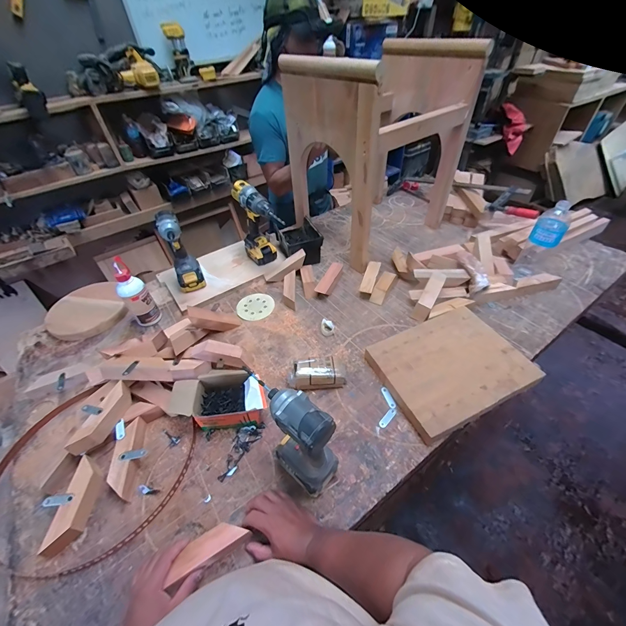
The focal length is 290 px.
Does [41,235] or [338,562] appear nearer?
[338,562]

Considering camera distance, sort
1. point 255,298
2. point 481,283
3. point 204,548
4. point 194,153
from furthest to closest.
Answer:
point 194,153, point 255,298, point 481,283, point 204,548

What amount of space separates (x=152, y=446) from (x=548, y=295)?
118.0 cm

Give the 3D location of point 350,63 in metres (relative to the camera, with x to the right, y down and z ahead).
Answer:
(0.087, -0.588, 0.690)

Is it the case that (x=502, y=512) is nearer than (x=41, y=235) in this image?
Yes

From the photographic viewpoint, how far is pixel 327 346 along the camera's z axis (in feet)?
2.714

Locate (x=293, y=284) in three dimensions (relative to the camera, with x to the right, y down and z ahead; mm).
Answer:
(-63, -95, 965)

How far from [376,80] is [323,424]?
2.420 ft

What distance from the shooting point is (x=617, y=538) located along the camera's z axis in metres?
1.192

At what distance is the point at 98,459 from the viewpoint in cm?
64.4

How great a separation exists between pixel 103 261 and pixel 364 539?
6.895 ft

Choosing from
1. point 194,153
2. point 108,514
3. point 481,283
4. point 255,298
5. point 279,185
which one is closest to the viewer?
point 108,514

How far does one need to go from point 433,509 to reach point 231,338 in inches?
45.17

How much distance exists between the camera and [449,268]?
922 mm

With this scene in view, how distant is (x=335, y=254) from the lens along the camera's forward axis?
1.133m

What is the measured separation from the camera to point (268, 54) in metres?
1.019

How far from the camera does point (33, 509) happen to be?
0.575 metres

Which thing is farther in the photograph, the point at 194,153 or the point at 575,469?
the point at 194,153

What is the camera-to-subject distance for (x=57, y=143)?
1.421 metres

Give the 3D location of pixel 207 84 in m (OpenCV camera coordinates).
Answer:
(-0.572, -1.233, 1.585)

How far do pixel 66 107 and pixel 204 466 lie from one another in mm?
1641

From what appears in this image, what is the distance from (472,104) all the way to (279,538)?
4.033 ft

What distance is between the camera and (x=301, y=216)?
1169mm
